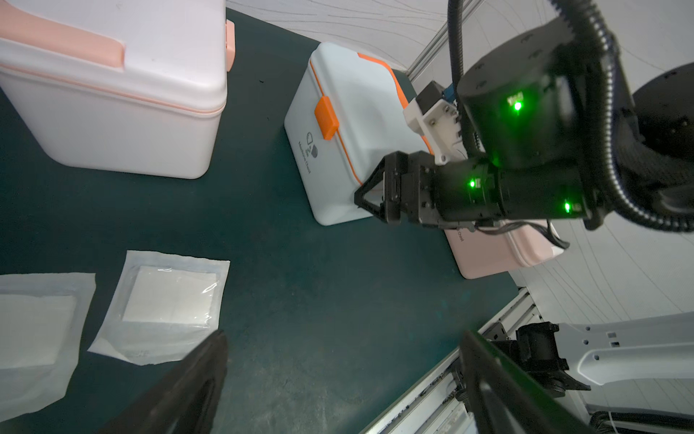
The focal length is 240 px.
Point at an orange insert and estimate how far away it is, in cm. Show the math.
Position in the image: (324, 112)
Edge pixels: (319, 99), (333, 135)
Apparent span = √((333 − 319)² + (135 − 99)²) = 39 px
Real span ≈ 5.1 cm
Depth = focal length × real span / apparent span = 240 × 5.1 / 39 = 31.4 cm
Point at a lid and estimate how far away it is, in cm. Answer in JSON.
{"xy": [145, 50], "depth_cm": 18.1}
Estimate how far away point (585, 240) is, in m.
0.55
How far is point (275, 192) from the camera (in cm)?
37.1
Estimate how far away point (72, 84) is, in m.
0.17
